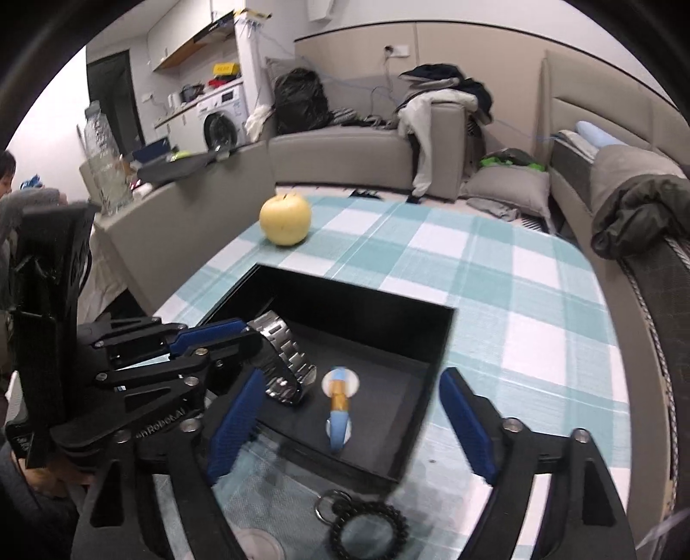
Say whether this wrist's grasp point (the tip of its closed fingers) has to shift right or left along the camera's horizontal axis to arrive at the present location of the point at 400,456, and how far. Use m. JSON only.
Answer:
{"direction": "right", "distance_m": 0.031}

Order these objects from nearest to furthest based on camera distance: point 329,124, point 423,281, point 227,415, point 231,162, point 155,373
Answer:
point 227,415
point 155,373
point 423,281
point 231,162
point 329,124

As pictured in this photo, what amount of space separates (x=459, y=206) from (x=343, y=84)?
1181 mm

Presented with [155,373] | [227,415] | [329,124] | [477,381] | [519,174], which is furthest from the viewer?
[329,124]

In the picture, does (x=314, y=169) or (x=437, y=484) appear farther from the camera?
(x=314, y=169)

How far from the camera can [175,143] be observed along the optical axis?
1.954 metres

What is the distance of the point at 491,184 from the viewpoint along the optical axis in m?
1.123

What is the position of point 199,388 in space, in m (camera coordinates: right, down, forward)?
(-0.073, 0.043, 0.105)

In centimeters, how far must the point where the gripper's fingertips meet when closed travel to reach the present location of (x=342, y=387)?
7.9

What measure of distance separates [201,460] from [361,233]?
36.3cm

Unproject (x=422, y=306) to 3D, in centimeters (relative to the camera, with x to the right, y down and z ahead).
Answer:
(4.7, 0.6, 17.7)

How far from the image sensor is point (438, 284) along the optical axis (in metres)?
0.293

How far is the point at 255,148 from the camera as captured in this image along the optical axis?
43.7cm

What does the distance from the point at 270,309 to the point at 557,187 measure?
148.9 cm

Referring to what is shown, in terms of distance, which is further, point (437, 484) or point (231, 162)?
point (231, 162)

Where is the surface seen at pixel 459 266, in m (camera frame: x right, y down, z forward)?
(0.133, -0.039, 0.314)

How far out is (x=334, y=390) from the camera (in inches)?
7.66

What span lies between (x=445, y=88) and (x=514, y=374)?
1.322 m

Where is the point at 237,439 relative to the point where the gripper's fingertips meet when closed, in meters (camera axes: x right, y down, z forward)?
(-0.043, 0.014, -0.051)

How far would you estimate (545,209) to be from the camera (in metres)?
0.985

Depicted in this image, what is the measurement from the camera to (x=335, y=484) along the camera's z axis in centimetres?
15.2

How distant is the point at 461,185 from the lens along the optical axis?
48.62 inches

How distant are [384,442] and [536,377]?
149 mm

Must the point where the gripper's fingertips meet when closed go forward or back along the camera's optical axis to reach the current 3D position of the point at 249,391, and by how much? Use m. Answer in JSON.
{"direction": "back", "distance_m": 0.034}

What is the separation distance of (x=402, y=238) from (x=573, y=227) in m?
0.973

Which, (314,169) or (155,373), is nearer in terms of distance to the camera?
(155,373)

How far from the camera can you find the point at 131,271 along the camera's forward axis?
30.4 cm
